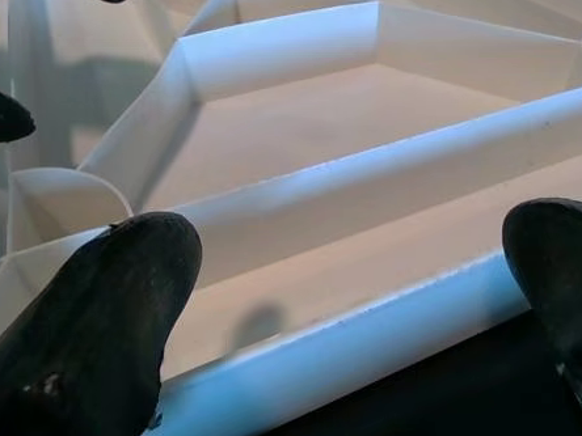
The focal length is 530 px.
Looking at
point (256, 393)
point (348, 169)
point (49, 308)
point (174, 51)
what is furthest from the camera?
point (174, 51)

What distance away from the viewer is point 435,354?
5.46 inches

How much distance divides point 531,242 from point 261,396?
2.42 inches

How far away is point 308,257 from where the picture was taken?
168 millimetres

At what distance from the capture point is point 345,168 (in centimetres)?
15.4

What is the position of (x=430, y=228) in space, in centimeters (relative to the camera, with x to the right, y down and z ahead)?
(4.6, 0.3, 17.4)

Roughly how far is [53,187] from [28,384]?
0.362ft

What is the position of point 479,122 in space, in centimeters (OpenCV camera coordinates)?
(5.9, -3.0, 16.3)

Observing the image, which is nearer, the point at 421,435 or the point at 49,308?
the point at 49,308

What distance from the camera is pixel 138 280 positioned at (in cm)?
7.7

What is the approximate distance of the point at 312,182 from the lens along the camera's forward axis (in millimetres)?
152

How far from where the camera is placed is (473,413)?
126 mm

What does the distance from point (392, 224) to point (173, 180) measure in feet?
0.284

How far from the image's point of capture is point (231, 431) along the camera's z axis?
0.116 m

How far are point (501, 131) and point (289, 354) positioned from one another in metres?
0.107

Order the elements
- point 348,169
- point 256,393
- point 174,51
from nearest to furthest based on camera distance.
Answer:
1. point 256,393
2. point 348,169
3. point 174,51

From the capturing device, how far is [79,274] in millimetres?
72

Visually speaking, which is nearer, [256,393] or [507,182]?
[256,393]

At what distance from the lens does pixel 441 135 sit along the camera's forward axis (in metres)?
0.160

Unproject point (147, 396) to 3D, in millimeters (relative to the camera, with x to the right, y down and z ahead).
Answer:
(-20, 25, 78)

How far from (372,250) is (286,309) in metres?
0.035

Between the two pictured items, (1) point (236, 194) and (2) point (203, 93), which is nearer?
(1) point (236, 194)

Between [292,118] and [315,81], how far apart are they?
0.037 m
